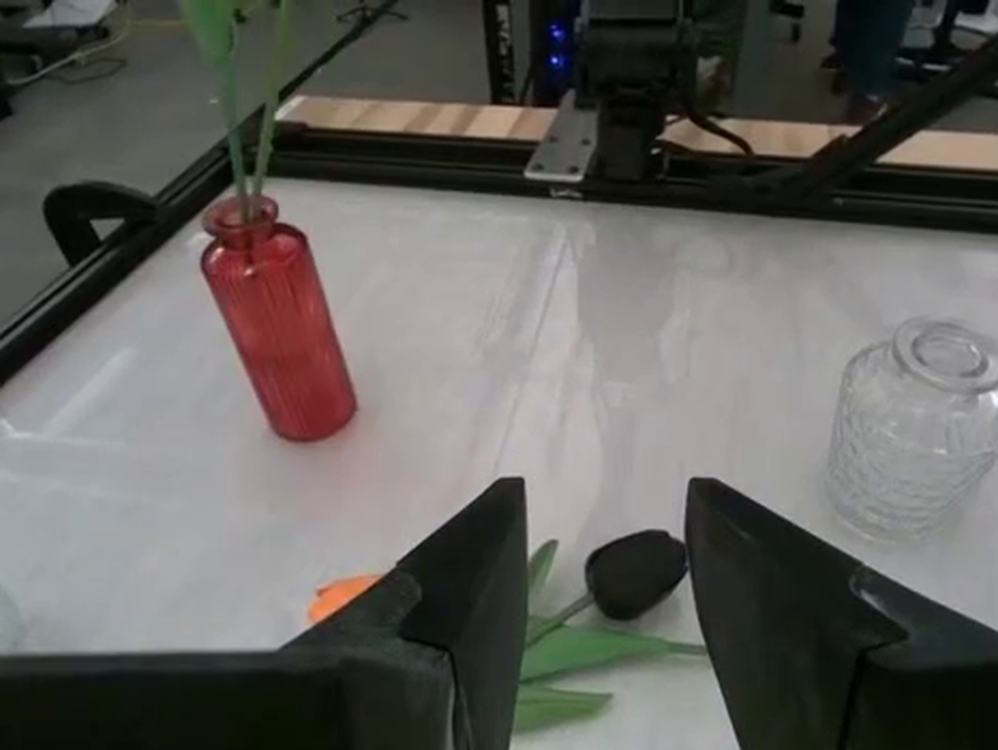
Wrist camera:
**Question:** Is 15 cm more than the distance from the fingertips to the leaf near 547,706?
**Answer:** No

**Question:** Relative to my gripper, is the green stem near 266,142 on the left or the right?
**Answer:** Left

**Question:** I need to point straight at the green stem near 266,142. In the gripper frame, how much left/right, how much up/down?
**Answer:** Left: 13.9 cm / up: 5.5 cm

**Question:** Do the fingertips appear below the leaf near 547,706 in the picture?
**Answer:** No

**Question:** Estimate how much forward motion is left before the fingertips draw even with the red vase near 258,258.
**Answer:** About 23.2 cm

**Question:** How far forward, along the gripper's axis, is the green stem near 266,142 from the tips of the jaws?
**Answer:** About 24.4 cm

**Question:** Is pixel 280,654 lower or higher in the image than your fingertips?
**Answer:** Lower

